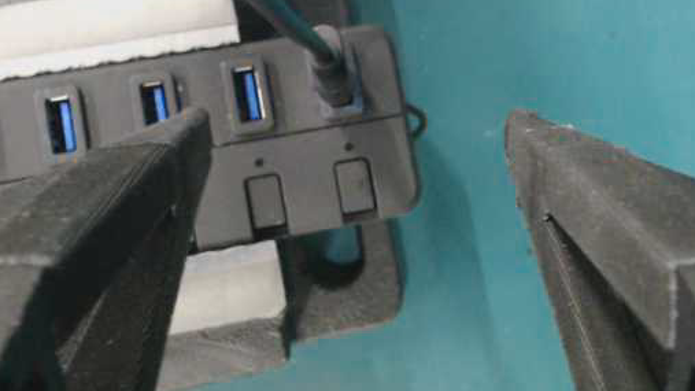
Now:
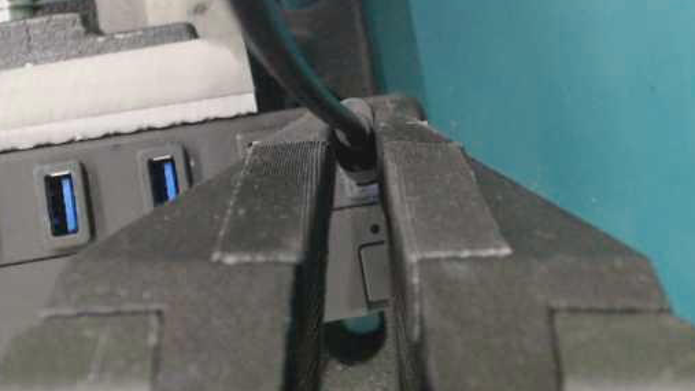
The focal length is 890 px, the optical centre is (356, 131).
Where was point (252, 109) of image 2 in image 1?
[235, 39]
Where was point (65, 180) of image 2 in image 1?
[63, 104]
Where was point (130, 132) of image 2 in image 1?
[123, 61]
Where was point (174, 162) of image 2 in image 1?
[164, 88]
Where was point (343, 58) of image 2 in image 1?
[322, 6]
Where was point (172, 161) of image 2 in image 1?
[161, 86]
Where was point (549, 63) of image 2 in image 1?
[515, 12]
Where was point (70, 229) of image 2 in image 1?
[68, 148]
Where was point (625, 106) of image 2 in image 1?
[587, 51]
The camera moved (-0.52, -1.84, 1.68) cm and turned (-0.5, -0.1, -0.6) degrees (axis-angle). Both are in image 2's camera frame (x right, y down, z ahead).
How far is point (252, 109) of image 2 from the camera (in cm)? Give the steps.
Same point in image 1: (235, 39)
Lens distortion: small
With the camera's turn undone = (235, 39) rotated by (0.5, 0.1, 0.6) degrees = (237, 30)
Shift in y = 30 - 109 = -79 px
Pixels from centre = 30 - 131 = -101 px
Depth = (focal length * move down - pixels from centre * move ahead) / shift = (890 * (-1.84) - (-101) * 1.68) / (-79) = (-1637.6 - (-169.68)) / (-79) = -1467.92 / (-79) = 18.6 cm
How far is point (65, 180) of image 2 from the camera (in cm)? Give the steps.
Same point in image 1: (63, 104)
Lens distortion: small
With the camera's turn undone = (63, 104) rotated by (0.5, 0.1, 0.6) degrees = (65, 93)
Shift in y = 93 - 180 = -87 px
Pixels from centre = 93 - 131 = -38 px
Depth = (focal length * move down - pixels from centre * move ahead) / shift = (890 * (-1.84) - (-38) * 1.68) / (-87) = (-1637.6 - (-63.84)) / (-87) = -1573.76 / (-87) = 18.1 cm
